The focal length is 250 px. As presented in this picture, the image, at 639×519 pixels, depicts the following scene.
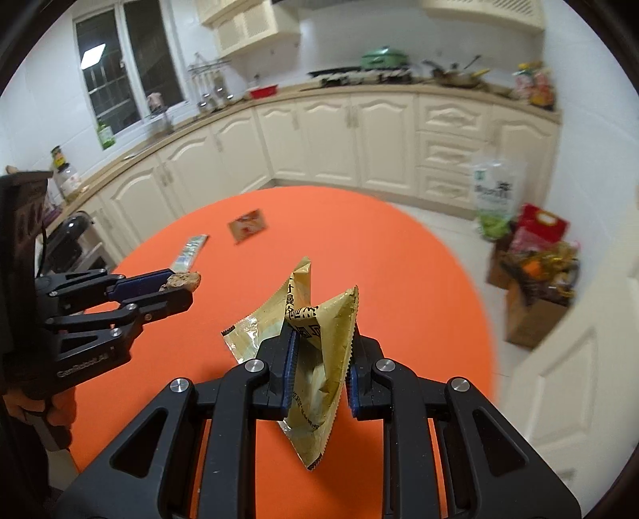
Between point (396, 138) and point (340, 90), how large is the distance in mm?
461

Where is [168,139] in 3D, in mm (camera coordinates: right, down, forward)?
(-909, -722, 1186)

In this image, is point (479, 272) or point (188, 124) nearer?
point (479, 272)

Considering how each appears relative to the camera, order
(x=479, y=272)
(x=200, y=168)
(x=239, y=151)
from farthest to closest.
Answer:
(x=239, y=151)
(x=200, y=168)
(x=479, y=272)

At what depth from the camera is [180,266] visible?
0.308 meters

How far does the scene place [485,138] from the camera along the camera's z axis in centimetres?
96.1

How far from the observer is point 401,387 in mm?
67

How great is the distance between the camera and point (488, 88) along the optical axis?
93.9 cm

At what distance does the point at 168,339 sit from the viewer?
218 millimetres

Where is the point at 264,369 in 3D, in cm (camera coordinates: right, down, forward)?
(-1.7, 3.7, 7.5)

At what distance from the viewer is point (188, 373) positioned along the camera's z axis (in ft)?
0.608

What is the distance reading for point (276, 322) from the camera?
0.420 ft

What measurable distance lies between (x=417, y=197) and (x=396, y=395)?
1606 millimetres

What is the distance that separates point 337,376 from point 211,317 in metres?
0.189

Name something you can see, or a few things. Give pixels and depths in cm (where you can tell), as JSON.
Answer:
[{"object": "gold snack wrapper", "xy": [320, 351]}, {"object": "silvery green packet", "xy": [190, 250], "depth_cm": 33.3}, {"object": "orange table", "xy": [399, 260], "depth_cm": 24.9}, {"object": "reddish-brown packet", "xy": [248, 226], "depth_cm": 33.5}]

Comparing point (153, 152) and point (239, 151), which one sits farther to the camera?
point (239, 151)

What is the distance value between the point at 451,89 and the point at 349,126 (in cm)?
70.0

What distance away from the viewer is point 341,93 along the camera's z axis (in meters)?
1.280
